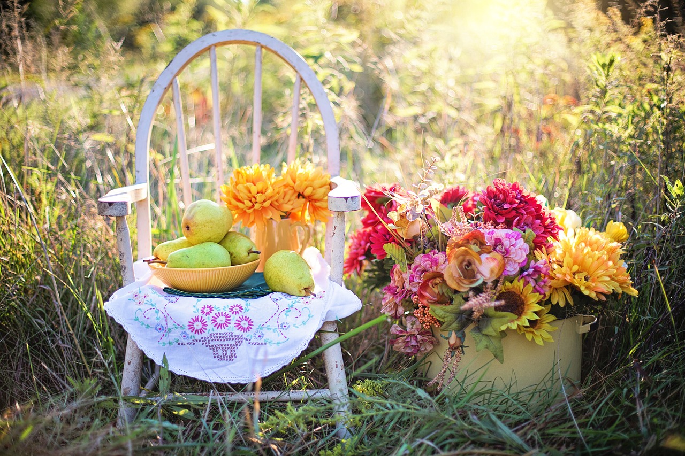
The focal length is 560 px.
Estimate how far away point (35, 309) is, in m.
0.98
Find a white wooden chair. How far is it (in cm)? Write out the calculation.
Location: (142, 191)
Opposite edges: (218, 32), (251, 399)
Size in pixels = √((251 − 218)² + (399 − 32)²) = 368 px
Real size ≈ 61.6 cm
Depth = focal length × real size ÷ size in pixels = 560 × 61.6 ÷ 368 = 93.7 cm
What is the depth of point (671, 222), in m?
0.84
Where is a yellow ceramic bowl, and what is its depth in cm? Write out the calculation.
Location: (204, 277)
Opposite edges: (154, 276), (256, 269)
Size in pixels = √((256 − 154)² + (276 − 269)²) = 102 px
Real size ≈ 14.9 cm
Depth = focal length × real size ÷ size in pixels = 560 × 14.9 ÷ 102 = 81.8 cm
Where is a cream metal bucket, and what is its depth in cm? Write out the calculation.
Location: (519, 360)
Opposite edges: (427, 375), (581, 350)
Size in pixels = √((581 − 427)² + (375 − 350)²) = 156 px
Real size ≈ 22.1 cm
Depth = focal length × real size ÷ size in pixels = 560 × 22.1 ÷ 156 = 79.3 cm
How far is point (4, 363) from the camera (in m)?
0.94
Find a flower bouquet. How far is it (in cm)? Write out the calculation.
Location: (480, 265)
Opposite edges: (347, 256), (628, 275)
Size in pixels = √((628 − 347)² + (275 − 256)²) = 282 px
Real size ≈ 40.0 cm
Depth = focal length × real size ÷ size in pixels = 560 × 40.0 ÷ 282 = 79.4 cm
